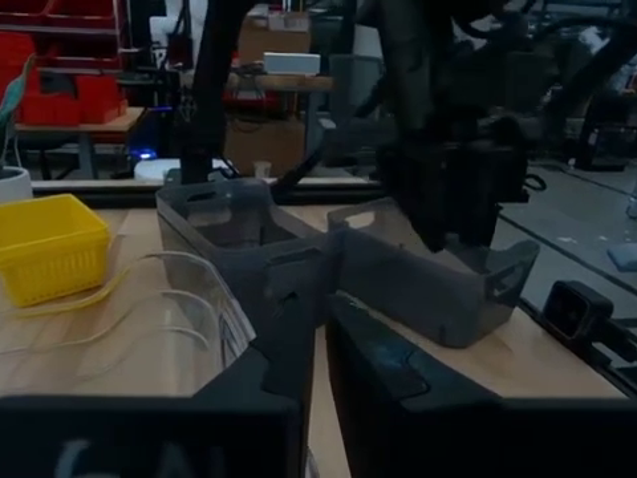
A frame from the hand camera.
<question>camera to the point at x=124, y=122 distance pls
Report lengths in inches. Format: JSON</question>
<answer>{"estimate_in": 83.9}</answer>
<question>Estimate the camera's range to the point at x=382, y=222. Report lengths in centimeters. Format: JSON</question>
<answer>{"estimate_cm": 52.7}</answer>
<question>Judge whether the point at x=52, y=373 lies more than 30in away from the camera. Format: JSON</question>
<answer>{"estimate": false}</answer>
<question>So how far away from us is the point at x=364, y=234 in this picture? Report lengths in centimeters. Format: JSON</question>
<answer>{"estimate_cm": 44.4}</answer>
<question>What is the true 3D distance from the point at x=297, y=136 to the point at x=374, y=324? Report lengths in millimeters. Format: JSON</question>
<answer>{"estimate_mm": 2753}</answer>
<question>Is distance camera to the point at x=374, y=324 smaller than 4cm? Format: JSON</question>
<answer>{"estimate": false}</answer>
